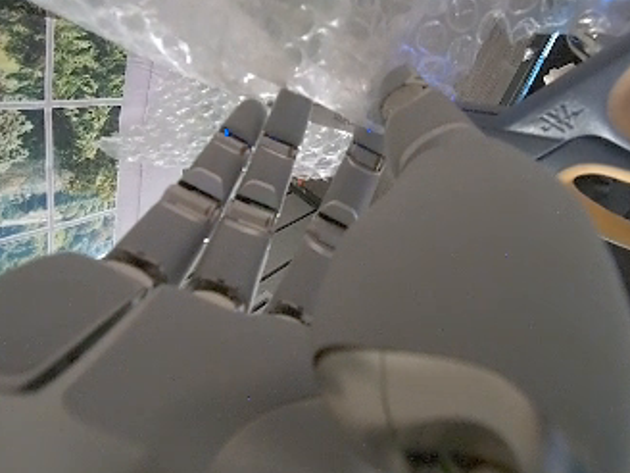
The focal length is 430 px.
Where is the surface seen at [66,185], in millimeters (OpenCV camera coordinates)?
(-409, -80, 746)

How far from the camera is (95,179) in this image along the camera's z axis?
0.784 m

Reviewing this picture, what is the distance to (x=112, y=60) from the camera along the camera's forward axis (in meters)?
0.710

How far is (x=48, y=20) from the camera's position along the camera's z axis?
0.615 metres

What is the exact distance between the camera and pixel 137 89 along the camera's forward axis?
76.7 centimetres

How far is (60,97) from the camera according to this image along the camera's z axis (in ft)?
2.213

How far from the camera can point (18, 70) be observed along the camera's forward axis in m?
0.616

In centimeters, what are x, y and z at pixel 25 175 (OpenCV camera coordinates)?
(-43.6, -8.7, 68.9)

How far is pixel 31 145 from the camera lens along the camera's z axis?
2.211 ft

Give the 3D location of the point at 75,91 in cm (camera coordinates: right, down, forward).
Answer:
(-36.7, -20.9, 68.7)

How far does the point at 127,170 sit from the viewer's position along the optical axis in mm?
828

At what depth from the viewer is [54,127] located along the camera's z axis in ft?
2.264
